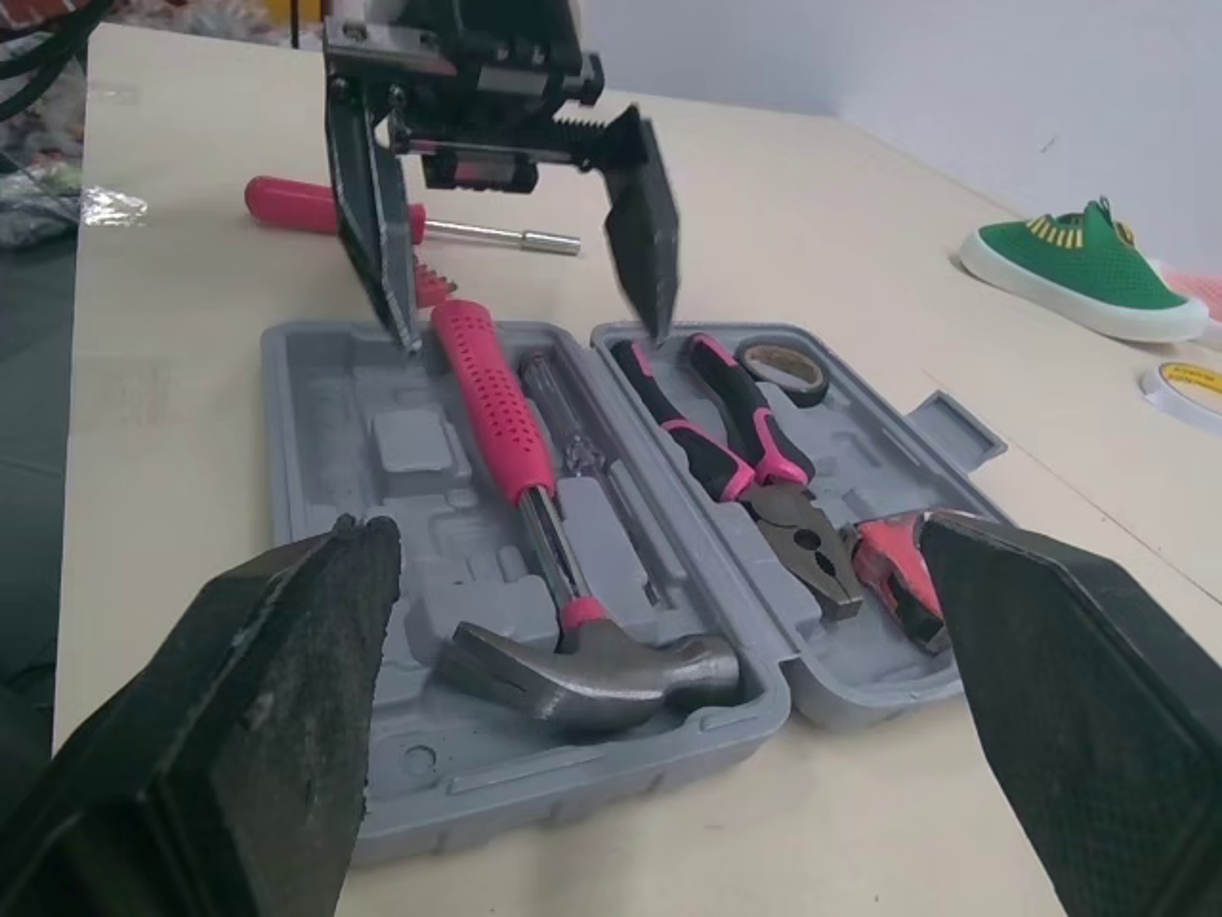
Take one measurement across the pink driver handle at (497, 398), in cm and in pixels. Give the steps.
Physical size ~ 1.9 cm
Edges: (468, 411), (519, 390)
Size in pixels = sqrt((519 - 468)**2 + (411 - 390)**2) = 55 px
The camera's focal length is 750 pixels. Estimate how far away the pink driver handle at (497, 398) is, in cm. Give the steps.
Depth = focal length * physical size / size in pixels = 750 * 1.9 / 55 = 25.9 cm
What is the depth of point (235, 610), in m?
0.066
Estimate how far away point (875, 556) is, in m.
0.244
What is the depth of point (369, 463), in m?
0.238
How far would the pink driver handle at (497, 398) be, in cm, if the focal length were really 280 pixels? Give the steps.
Depth = focal length * physical size / size in pixels = 280 * 1.9 / 55 = 9.7 cm
